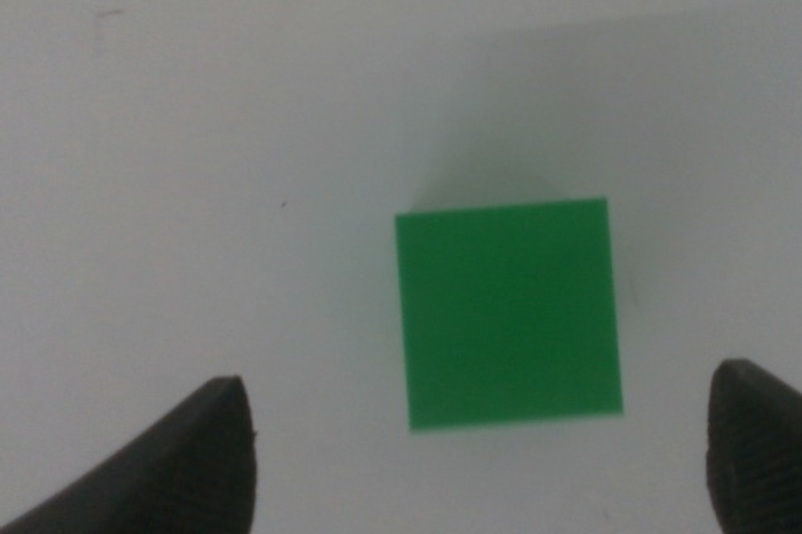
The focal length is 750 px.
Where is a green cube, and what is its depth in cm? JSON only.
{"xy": [505, 267], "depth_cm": 17.0}
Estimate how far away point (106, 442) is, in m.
0.22
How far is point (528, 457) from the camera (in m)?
0.22
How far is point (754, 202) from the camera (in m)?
0.22
